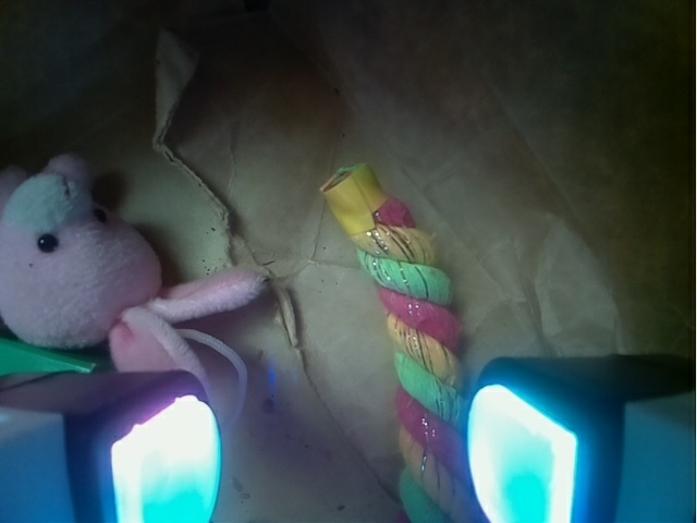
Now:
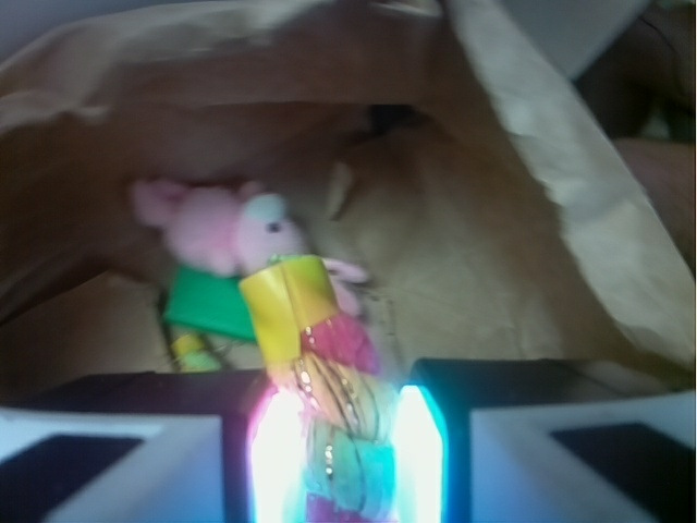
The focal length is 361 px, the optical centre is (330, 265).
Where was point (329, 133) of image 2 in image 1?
[167, 14]
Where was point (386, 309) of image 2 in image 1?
[291, 301]
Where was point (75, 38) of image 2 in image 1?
out of view
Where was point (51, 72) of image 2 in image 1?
out of view
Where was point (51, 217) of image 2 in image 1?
out of view
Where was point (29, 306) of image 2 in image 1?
out of view
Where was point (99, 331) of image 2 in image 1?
out of view
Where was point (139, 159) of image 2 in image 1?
out of view
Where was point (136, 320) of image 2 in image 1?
out of view
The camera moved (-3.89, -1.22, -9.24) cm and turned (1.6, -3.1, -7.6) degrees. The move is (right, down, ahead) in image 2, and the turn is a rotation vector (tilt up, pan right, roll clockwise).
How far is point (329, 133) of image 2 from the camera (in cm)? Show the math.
Match in image 1: (167, 14)
Lens distortion: too large to triangulate
Estimated depth ≈ 21.9 cm
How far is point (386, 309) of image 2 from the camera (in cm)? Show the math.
Match in image 1: (291, 301)
Lens distortion: small
With the camera's turn undone = (291, 301) rotated by (-1.6, 3.1, 7.6) degrees = (305, 307)
Shift in x = 305 − 386 = -81 px
Pixels from centre = 305 − 330 = -25 px
Depth = (focal length × move right − pixels from centre × move ahead) ÷ shift = (361 × (-3.89) − (-25) × (-9.24)) ÷ (-81) = (-1404.29 − 231) ÷ (-81) = -1635.29 ÷ (-81) = 20.2 cm
